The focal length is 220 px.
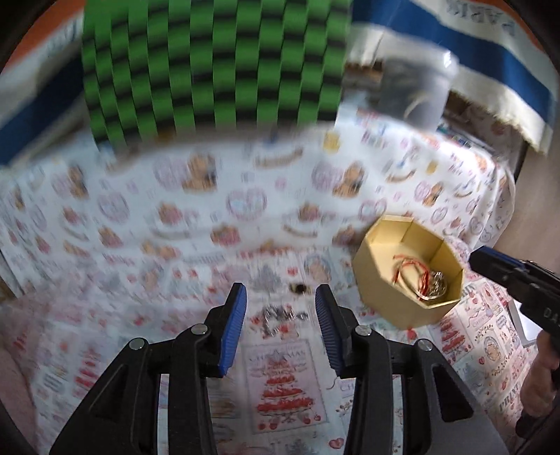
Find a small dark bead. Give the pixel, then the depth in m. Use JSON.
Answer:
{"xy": [299, 288], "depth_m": 0.196}

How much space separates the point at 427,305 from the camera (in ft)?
0.578

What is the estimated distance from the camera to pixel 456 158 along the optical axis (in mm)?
174

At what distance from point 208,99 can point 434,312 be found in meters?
0.237

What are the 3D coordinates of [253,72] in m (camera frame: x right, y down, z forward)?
(-0.015, -0.093, 0.098)

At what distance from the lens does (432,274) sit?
7.93 inches

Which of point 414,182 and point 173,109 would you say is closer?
point 173,109

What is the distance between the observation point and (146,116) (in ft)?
0.334

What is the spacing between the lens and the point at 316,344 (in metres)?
0.156

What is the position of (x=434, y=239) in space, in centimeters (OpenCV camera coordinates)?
(18.9, 0.7, 21.1)

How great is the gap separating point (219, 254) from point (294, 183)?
0.107 m

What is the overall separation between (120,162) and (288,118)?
13.7 cm

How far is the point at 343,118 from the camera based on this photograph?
0.153m

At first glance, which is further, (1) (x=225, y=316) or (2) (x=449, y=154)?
(2) (x=449, y=154)

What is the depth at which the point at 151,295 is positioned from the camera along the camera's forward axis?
17.4 cm

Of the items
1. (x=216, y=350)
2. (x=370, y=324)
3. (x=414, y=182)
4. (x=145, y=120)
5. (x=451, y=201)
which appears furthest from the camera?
(x=451, y=201)

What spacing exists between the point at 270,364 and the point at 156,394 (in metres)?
0.105

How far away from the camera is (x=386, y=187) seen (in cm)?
19.8
